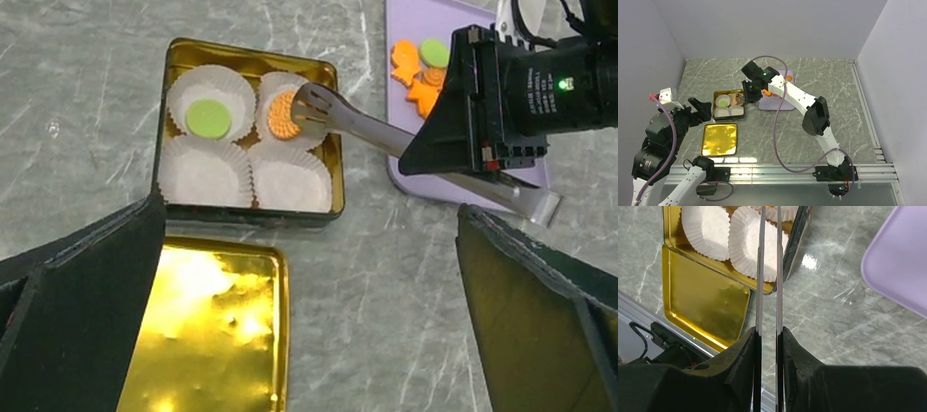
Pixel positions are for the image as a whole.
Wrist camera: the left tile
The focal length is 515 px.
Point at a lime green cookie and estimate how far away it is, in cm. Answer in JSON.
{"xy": [208, 114], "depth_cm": 50.2}
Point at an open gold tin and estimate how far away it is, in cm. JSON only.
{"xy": [240, 55], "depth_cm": 51.8}
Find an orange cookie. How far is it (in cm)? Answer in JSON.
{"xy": [280, 117], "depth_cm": 52.6}
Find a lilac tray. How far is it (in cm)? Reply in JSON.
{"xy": [418, 4], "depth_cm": 70.0}
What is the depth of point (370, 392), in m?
0.465
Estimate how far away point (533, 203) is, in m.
0.349
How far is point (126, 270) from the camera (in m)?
0.122
